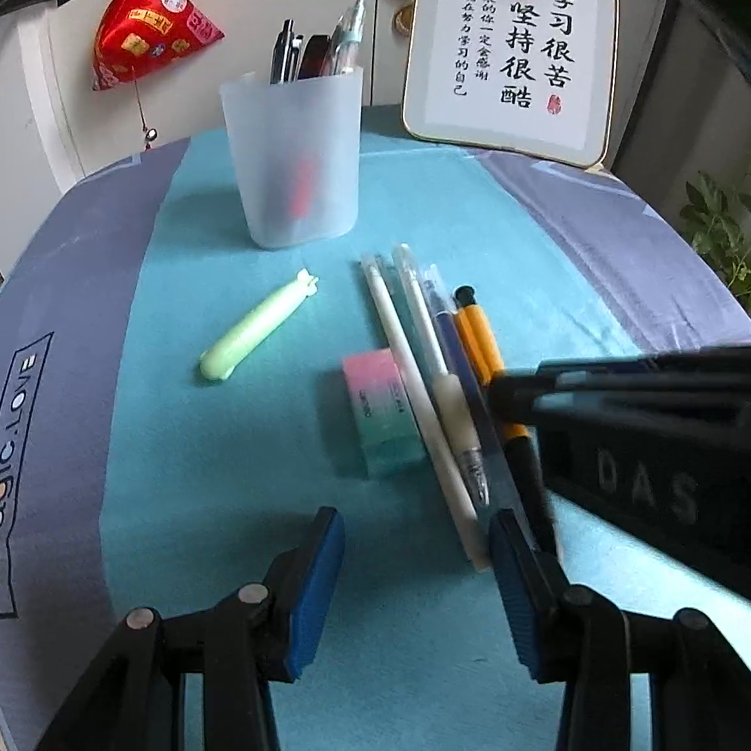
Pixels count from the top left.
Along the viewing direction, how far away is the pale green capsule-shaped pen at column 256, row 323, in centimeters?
I'd estimate 15 centimeters.
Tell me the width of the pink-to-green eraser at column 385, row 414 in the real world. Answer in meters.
0.02 meters, roughly.
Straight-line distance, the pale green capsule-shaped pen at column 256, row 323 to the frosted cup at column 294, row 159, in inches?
3 inches
